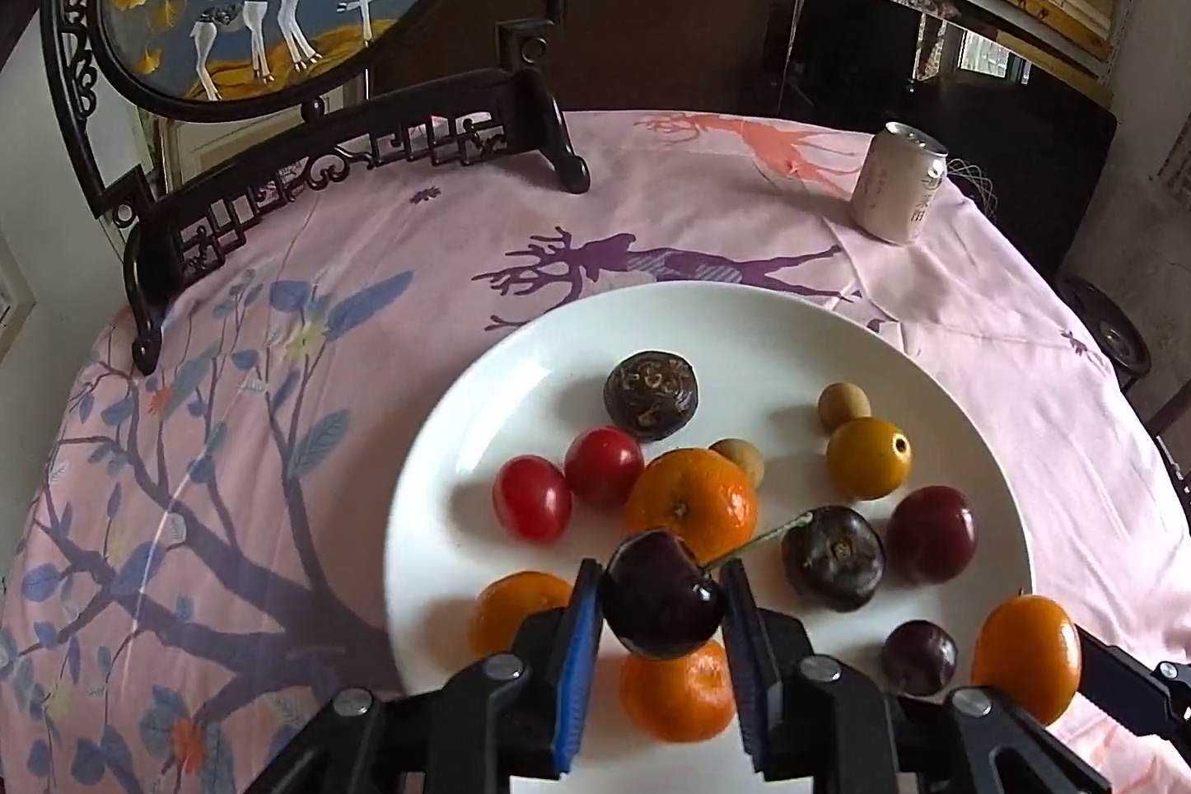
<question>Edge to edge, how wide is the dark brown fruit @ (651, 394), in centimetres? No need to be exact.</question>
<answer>Around 4 centimetres across.</answer>
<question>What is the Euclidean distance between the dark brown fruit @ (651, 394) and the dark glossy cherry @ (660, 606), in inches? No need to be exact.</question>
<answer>~5 inches</answer>
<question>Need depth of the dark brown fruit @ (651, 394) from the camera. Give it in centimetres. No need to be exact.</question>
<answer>I'd say 21 centimetres.</answer>
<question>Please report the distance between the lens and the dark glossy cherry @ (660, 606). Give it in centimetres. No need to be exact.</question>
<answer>About 10 centimetres from the camera.</answer>
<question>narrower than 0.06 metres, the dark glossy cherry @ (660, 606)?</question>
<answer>Yes</answer>
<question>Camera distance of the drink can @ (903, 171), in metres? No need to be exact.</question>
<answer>About 0.30 metres from the camera.</answer>
